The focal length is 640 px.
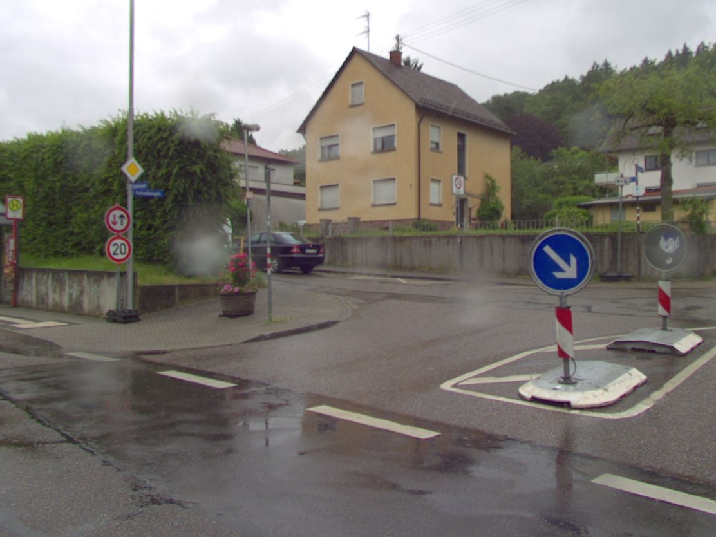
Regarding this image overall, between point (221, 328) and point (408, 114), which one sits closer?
point (221, 328)

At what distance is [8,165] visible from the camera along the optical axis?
2304 centimetres

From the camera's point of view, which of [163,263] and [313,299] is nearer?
[313,299]

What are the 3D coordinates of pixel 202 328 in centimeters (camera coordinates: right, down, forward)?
(-304, 113, 1267)

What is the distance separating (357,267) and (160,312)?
10312 millimetres

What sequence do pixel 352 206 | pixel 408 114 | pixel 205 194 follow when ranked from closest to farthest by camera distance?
pixel 205 194 → pixel 408 114 → pixel 352 206

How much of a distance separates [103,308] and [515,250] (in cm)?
1186

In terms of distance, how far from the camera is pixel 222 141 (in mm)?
16528

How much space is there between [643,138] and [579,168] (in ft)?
195

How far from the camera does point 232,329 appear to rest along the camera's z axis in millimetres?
11992

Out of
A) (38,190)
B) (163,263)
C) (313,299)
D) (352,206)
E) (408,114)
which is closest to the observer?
(313,299)

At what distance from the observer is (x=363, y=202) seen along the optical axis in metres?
34.2

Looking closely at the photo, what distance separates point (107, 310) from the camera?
14.3m

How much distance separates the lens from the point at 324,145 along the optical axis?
36.4 m

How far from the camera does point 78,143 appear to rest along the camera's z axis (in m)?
19.3

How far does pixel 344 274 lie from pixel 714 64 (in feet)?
57.0

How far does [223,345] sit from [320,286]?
7.94m

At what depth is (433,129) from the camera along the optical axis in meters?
33.3

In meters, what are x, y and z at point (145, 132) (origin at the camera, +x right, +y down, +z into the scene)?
(-5.48, -3.41, 16.52)

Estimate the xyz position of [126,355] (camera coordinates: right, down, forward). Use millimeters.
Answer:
(-3690, 1335, 10350)

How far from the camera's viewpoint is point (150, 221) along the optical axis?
17025 millimetres

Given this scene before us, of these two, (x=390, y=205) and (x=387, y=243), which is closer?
(x=387, y=243)

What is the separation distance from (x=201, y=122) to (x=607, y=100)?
16.7 meters
